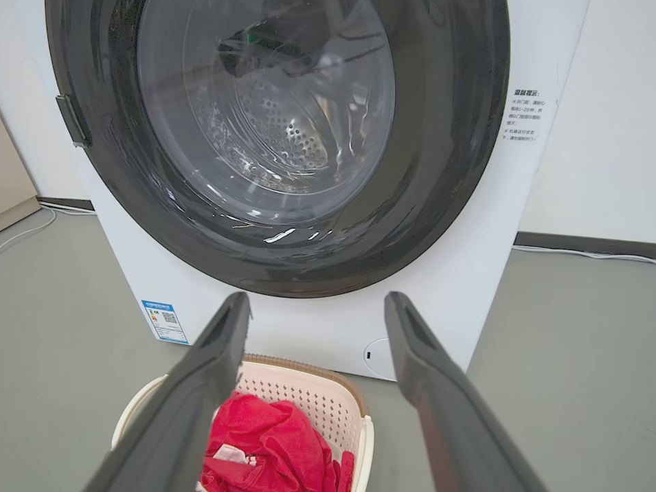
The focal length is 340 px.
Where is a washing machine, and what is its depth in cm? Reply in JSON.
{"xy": [310, 132], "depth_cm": 44.2}
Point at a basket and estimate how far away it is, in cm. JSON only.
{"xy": [276, 379], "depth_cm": 53.3}
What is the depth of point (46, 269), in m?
1.098
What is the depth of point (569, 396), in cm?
63.1
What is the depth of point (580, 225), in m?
1.004
